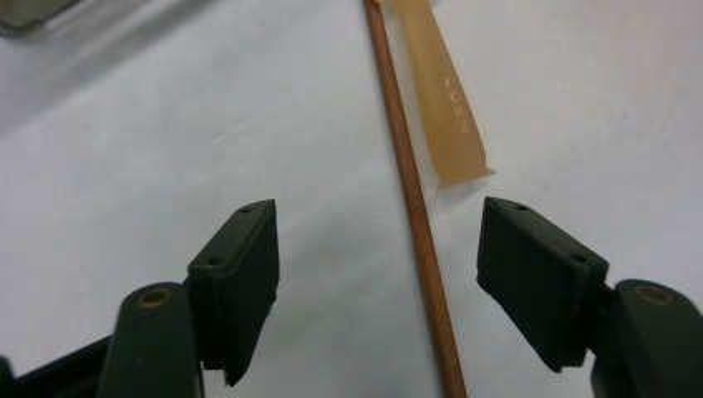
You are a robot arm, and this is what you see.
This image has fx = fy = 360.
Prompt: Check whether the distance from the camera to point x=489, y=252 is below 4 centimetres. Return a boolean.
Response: False

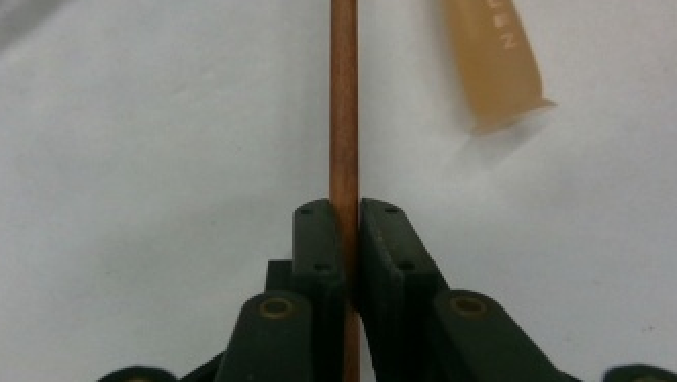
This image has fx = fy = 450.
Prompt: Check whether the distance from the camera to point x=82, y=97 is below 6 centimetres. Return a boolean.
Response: False

